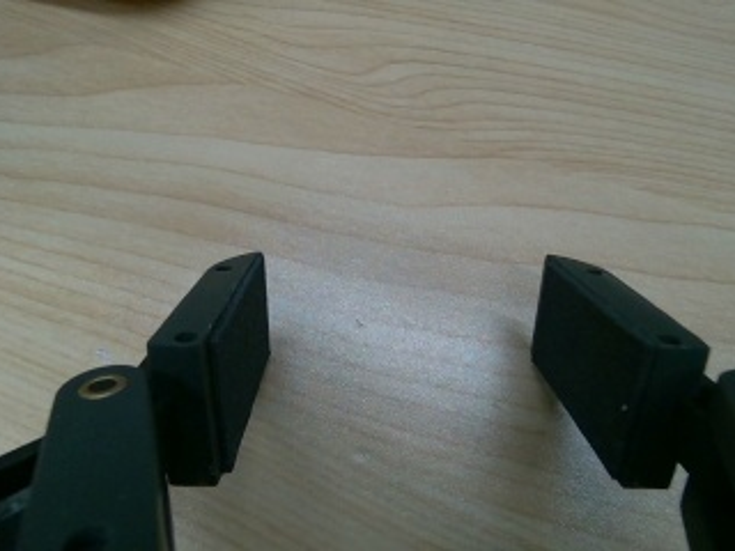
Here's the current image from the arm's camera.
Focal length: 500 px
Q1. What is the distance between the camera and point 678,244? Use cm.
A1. 12.0

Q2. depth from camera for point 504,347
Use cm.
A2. 10.6

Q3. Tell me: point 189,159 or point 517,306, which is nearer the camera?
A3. point 517,306

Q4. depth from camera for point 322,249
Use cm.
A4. 11.8

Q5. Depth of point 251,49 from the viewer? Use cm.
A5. 15.3

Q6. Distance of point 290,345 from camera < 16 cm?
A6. Yes.

